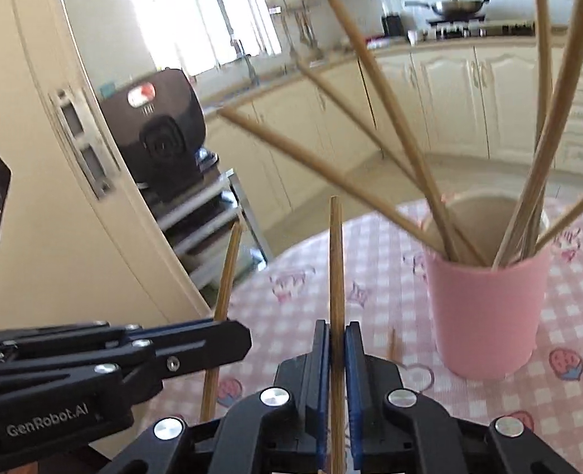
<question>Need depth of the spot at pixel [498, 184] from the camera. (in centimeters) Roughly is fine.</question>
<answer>From the viewpoint of this photo, the spot at pixel [498, 184] is 155cm away.</answer>
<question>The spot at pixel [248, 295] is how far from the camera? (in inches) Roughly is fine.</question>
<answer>The camera sees the spot at pixel [248, 295] at a depth of 15in.</answer>
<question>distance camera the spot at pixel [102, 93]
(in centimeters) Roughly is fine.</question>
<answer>Seen from the camera, the spot at pixel [102, 93] lies at a depth of 155cm.</answer>
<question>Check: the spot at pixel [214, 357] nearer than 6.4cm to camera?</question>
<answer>No</answer>
